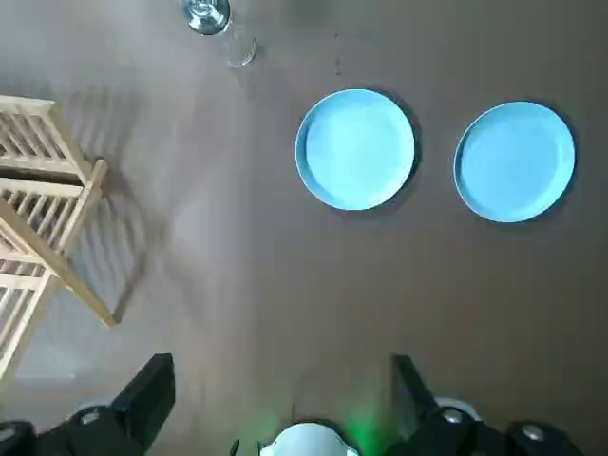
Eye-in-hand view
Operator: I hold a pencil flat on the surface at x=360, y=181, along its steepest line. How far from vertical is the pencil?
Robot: 89°
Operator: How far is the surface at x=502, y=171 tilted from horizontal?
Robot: 1°
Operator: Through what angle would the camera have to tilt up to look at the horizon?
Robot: 78°
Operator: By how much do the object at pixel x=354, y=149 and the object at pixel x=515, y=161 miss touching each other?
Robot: 0.066 m
